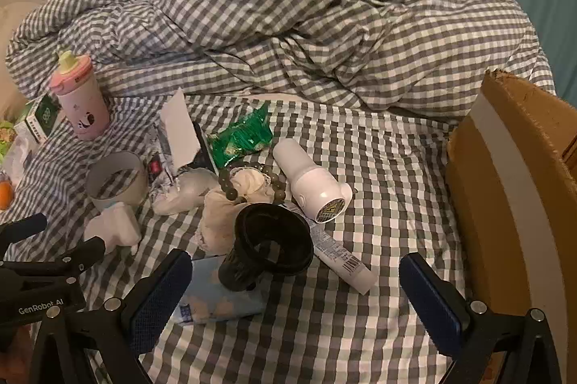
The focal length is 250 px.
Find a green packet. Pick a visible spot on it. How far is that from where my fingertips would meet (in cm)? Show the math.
Where the fingertips would meet: pixel (299, 248), depth ≈ 12.9 cm
Green packet: pixel (246, 135), depth ≈ 27.5 cm
Ahead = object depth − fingertip depth = 27.5 − 12.9 = 14.6 cm
Right of the fingertips ≈ -5.8 cm
Down from the fingertips ≈ -8.6 cm
Straight-line distance = √(ahead² + right² + down²) = √(14.6² + (-5.8)² + (-8.6)²) = 17.9 cm
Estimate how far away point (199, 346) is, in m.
0.155
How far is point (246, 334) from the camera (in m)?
0.165
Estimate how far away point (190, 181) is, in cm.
22.3
